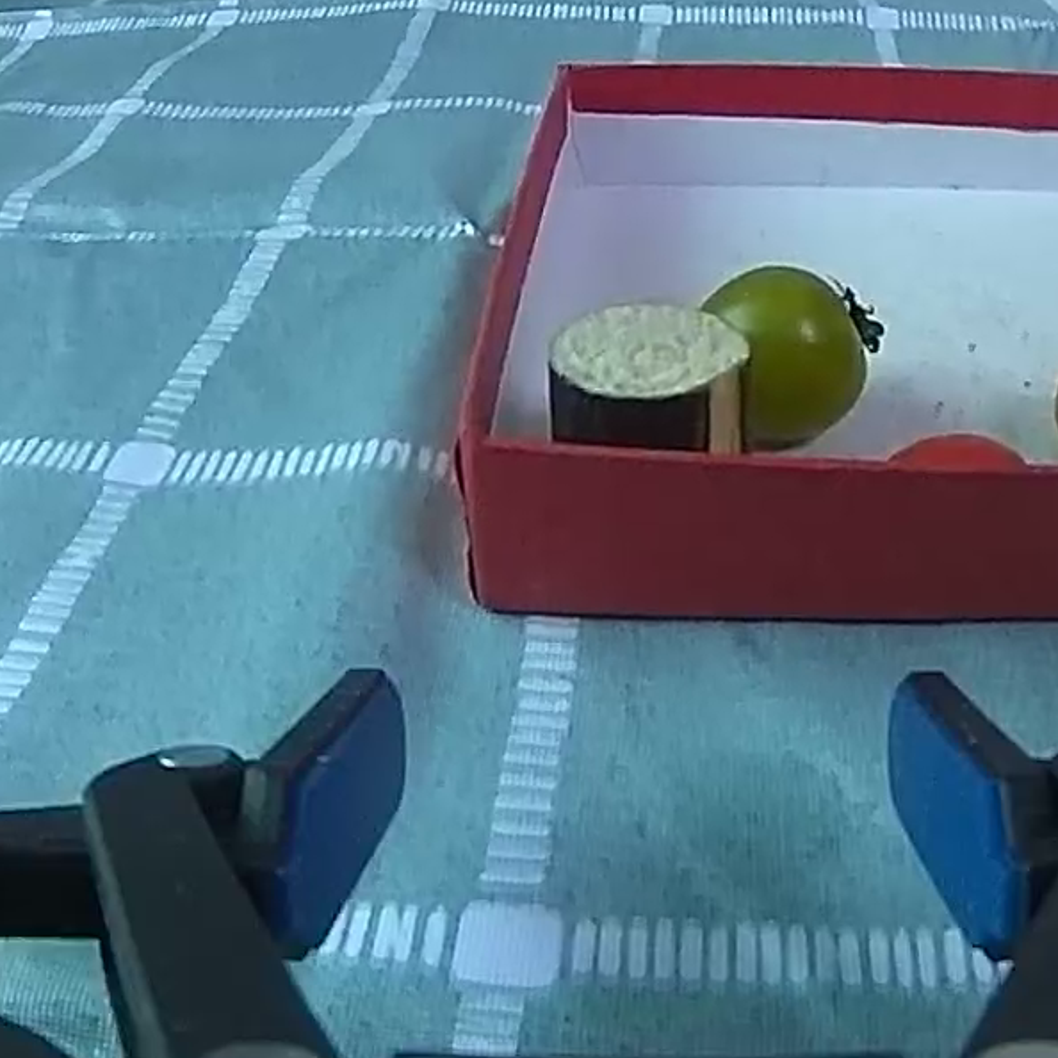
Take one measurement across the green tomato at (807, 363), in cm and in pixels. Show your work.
Real span ≈ 3.2 cm
Edges: (775, 265), (828, 427)
Apparent span = sqrt((828 - 775)^2 + (427 - 265)^2) = 170 px
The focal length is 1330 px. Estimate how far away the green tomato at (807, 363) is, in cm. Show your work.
Distance = focal length * real span / apparent span = 1330 * 3.2 / 170 = 25.0 cm
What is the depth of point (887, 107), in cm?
35.8
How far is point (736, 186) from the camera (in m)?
0.36
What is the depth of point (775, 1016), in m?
0.15
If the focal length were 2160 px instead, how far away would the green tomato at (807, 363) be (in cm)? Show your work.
Distance = focal length * real span / apparent span = 2160 * 3.2 / 170 = 40.7 cm
